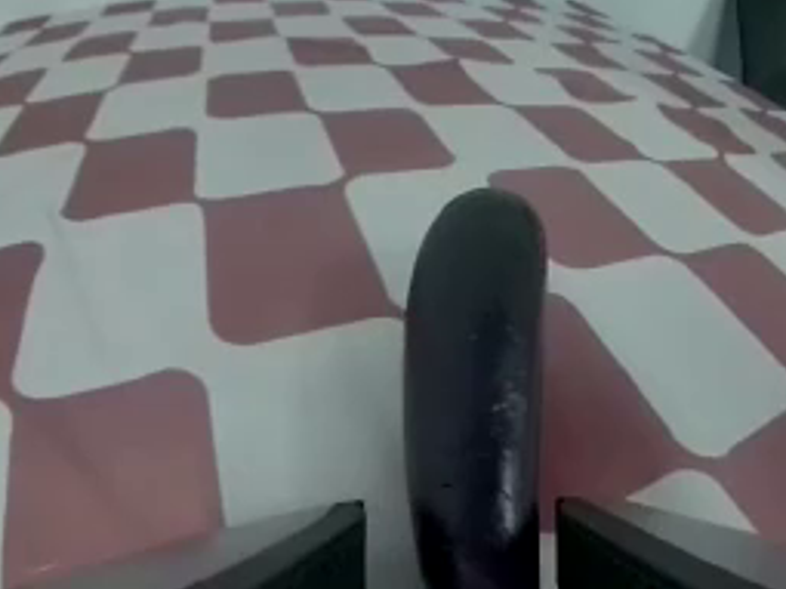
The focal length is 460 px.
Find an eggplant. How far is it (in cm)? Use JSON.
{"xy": [476, 528], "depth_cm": 8.8}
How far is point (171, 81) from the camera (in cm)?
29.1
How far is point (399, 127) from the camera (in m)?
0.274
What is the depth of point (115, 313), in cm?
14.2
